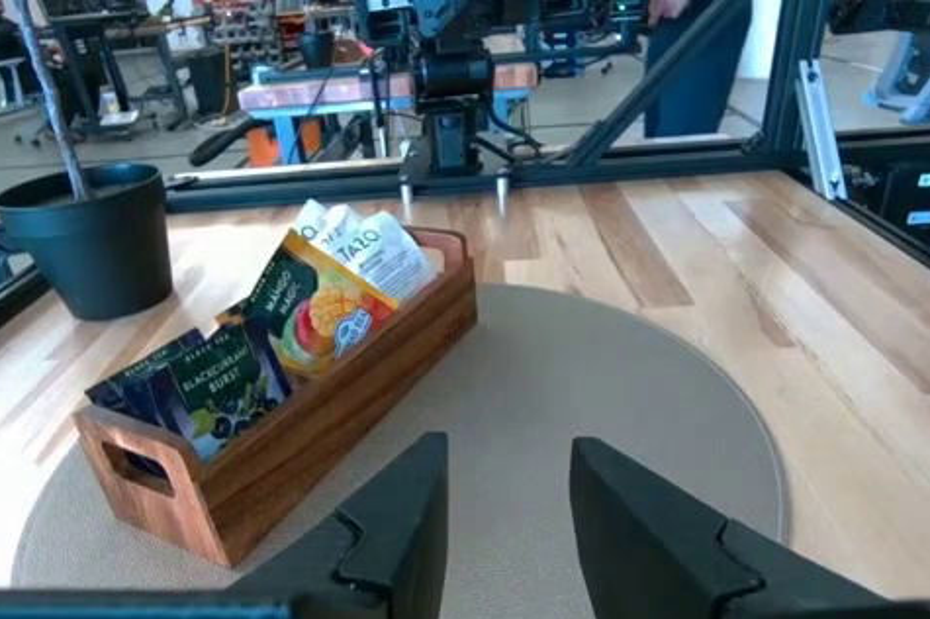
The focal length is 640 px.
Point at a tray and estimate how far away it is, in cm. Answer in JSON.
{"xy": [214, 508], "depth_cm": 26.6}
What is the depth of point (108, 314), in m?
0.509
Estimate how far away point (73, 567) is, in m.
0.286
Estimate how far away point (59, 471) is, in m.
0.348
